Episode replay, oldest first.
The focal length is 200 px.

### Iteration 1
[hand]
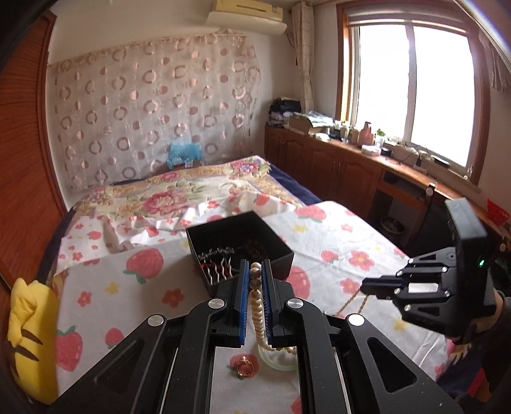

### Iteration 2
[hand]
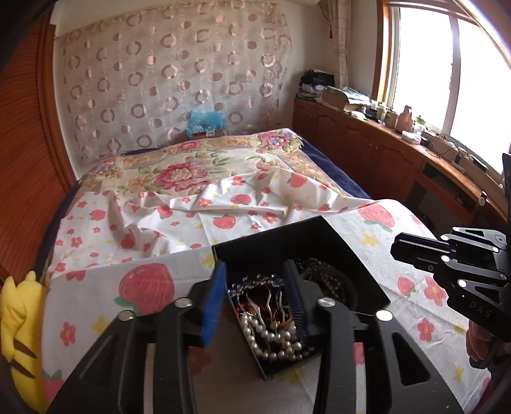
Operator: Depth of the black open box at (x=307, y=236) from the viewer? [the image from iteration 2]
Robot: 0.7 feet
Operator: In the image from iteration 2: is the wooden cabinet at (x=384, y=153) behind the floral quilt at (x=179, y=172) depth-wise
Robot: yes
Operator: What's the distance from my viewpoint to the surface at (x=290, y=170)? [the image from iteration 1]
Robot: 6.6 feet
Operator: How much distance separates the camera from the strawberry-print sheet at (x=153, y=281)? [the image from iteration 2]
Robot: 0.7 feet
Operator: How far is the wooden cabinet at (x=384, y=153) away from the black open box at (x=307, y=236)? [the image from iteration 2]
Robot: 4.3 feet
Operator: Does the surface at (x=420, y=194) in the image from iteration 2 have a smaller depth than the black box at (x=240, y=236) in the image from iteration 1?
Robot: no
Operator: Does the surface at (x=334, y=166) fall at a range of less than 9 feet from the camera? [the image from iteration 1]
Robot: yes
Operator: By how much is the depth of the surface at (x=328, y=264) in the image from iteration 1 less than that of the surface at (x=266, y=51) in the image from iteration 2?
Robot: 3.5 feet
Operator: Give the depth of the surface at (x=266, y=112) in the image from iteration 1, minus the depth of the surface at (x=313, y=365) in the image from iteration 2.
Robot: 6.4 feet
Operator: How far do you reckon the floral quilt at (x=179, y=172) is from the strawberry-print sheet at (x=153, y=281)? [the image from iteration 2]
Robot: 2.7 feet
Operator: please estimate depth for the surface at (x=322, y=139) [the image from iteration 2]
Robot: 5.5 feet
